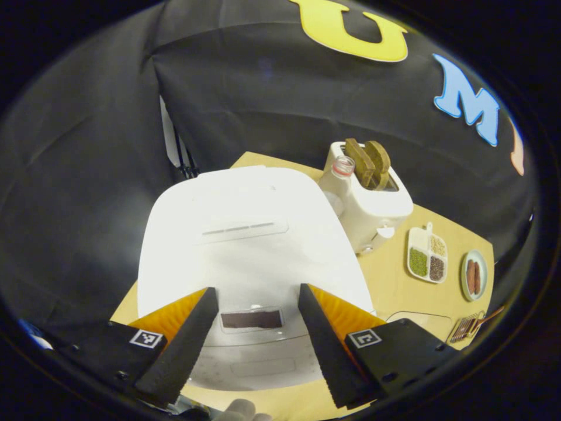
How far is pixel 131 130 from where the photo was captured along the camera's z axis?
1.463 ft

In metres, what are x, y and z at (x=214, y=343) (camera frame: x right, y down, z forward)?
(-0.055, 0.139, 0.122)

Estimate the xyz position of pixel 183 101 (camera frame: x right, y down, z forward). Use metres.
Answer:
(-0.340, -0.461, 0.505)

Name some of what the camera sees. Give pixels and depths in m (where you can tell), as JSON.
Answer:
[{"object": "dark panel", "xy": [252, 319], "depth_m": 0.143}, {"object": "white rice cooker", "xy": [246, 234]}]

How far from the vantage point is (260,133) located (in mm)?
585

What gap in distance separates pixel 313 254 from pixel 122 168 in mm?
713

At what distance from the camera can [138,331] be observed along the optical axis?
5.6 centimetres

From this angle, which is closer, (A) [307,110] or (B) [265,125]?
(A) [307,110]

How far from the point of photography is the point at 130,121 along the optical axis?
0.42 meters

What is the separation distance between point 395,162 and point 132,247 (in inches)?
45.00

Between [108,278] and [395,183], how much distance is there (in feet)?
3.72

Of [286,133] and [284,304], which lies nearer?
[284,304]

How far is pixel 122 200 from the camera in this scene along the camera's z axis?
1.753ft

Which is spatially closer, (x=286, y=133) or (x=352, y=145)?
(x=352, y=145)

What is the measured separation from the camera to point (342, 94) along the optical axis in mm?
419

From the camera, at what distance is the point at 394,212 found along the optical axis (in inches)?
11.84

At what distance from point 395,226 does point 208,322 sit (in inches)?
14.33

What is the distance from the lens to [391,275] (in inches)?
15.30
